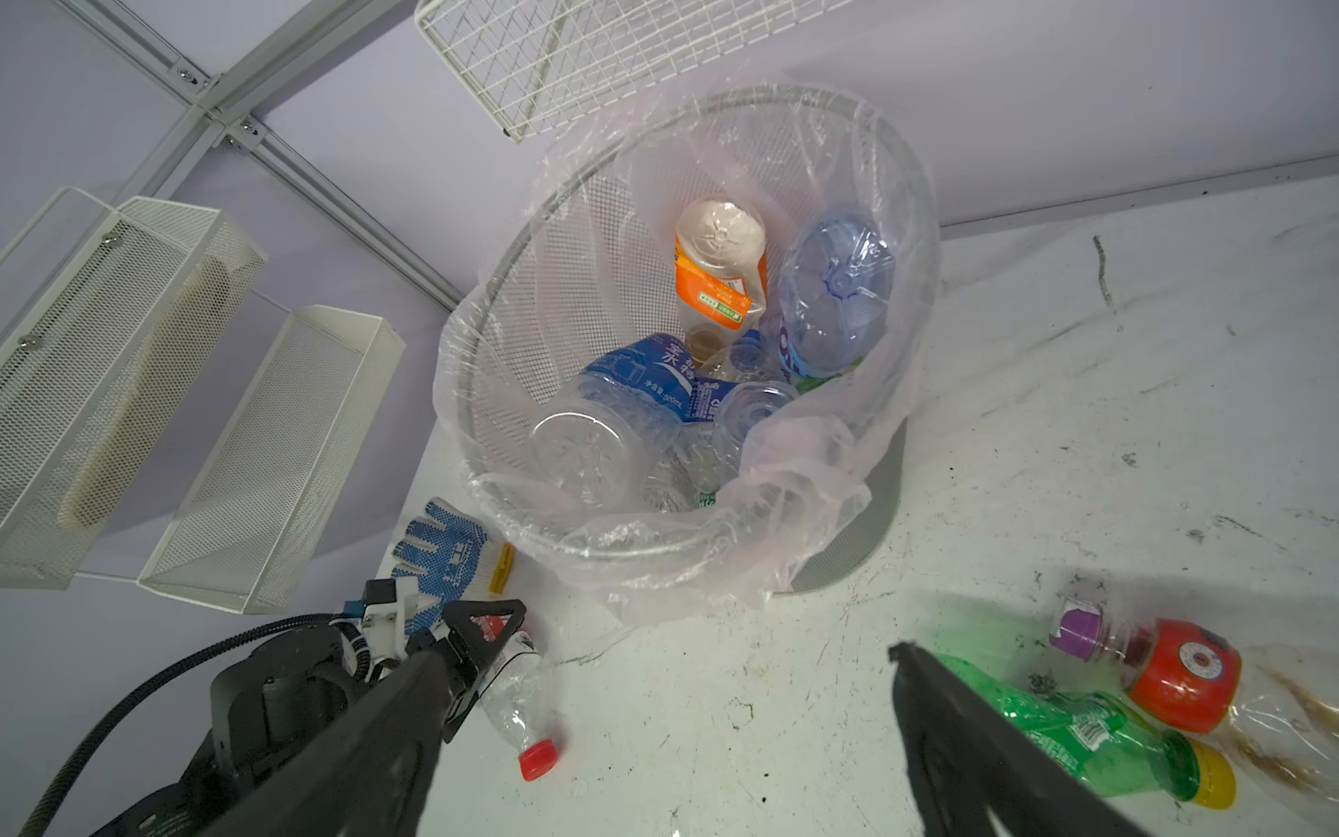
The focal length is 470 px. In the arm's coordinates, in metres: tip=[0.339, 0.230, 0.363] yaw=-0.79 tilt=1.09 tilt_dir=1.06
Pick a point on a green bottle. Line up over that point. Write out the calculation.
Green bottle: pixel (1109, 748)
Spot straight below the gripper: (870, 702)
Offset right in the picture ≈ 0.124 m
Offset up in the picture ≈ -0.024 m
Picture right, in the arm's axes = (cos(yaw), sin(yaw)) = (cos(-0.79), sin(-0.79)) = (0.704, -0.710)
Picture up, in the arm's axes = (-sin(yaw), cos(yaw)) = (0.710, 0.704)
Move = offset right · picture right + offset up · picture up = 0.124 · (0.704, -0.710) + (-0.024) · (0.710, 0.704) = (0.070, -0.105) m
Goal = tip + move = (0.339, 0.230) + (0.070, -0.105) = (0.409, 0.125) m
Length of the move = √(0.070² + (-0.105)²) = 0.126 m
Lined up to begin with (within 0.02 m)? 0.126 ≥ 0.02, so no
